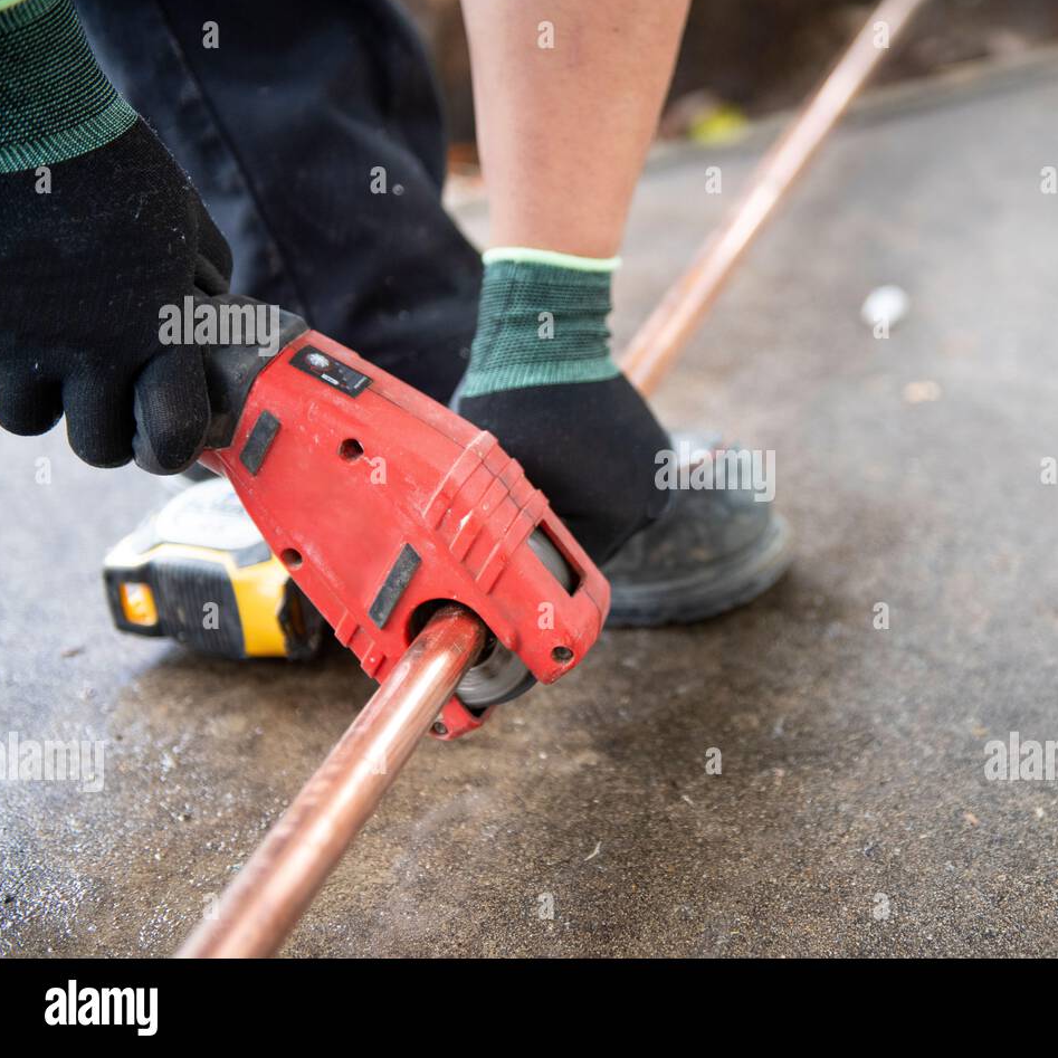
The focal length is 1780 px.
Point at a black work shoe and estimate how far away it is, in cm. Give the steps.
Position in the image: (698, 549)
Edges: (627, 627), (772, 477)
Apparent size = √((772 - 627)² + (627 - 477)²) = 209 px
Physical size ≈ 11.9 cm
Depth = focal length × physical size / apparent size = 1780 × 11.9 / 209 = 101.3 cm
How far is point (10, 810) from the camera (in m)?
0.880
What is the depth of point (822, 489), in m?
1.158
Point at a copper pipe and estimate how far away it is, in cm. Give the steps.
Position in the image: (337, 797)
Edges: (219, 956), (472, 617)
Apparent size = √((472 - 219)² + (956 - 617)²) = 423 px
Physical size ≈ 17.0 cm
Depth = focal length × physical size / apparent size = 1780 × 17.0 / 423 = 71.5 cm
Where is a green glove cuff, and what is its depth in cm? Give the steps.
Position in the image: (540, 324)
Edges: (458, 390), (612, 261)
Apparent size = √((612 - 458)² + (390 - 261)²) = 201 px
Physical size ≈ 10.0 cm
Depth = focal length × physical size / apparent size = 1780 × 10.0 / 201 = 88.6 cm
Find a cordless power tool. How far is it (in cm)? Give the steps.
Position in the image: (356, 530)
Edges: (191, 486), (604, 603)
Apparent size = √((604 - 191)² + (603 - 486)²) = 429 px
Physical size ≈ 19.8 cm
Depth = focal length × physical size / apparent size = 1780 × 19.8 / 429 = 82.2 cm
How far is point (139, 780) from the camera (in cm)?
90.1
